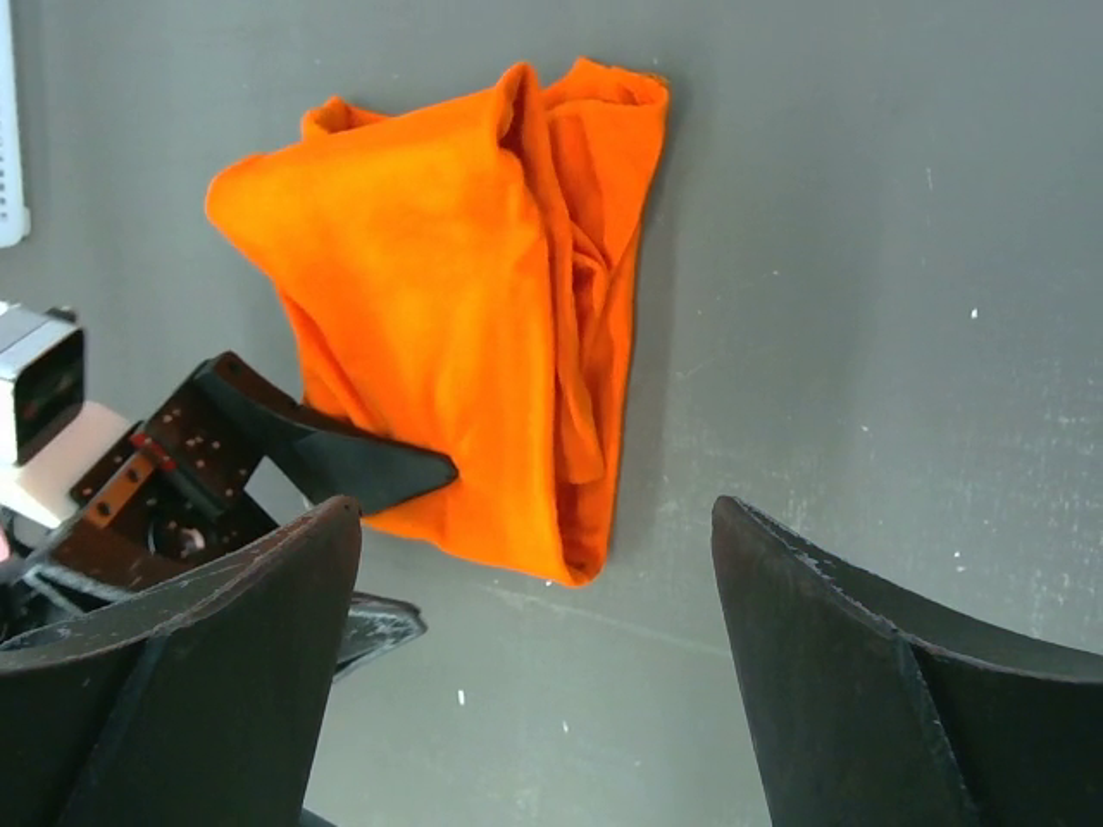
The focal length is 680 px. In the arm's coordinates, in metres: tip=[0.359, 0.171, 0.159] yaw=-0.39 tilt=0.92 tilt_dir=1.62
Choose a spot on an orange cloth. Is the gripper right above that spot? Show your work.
Orange cloth: pixel (445, 245)
Going straight down, the gripper lands at: (711, 448)
Offset right in the image: about -0.085 m
Offset up in the image: about 0.078 m
Image right, in the arm's axes = (cos(yaw), sin(yaw)) = (cos(-0.39), sin(-0.39)) = (0.925, -0.380)
Image up, in the arm's axes = (-sin(yaw), cos(yaw)) = (0.380, 0.925)
Move = offset right * image right + offset up * image up = -0.085 * (0.925, -0.380) + 0.078 * (0.380, 0.925) = (-0.049, 0.104) m
Goal = tip + move = (0.359, 0.171) + (-0.049, 0.104) = (0.310, 0.275) m
Distance to move = sqrt((-0.049)^2 + 0.104^2) = 0.115 m
Lined up (within 0.02 m)? 0.115 >= 0.02, so no
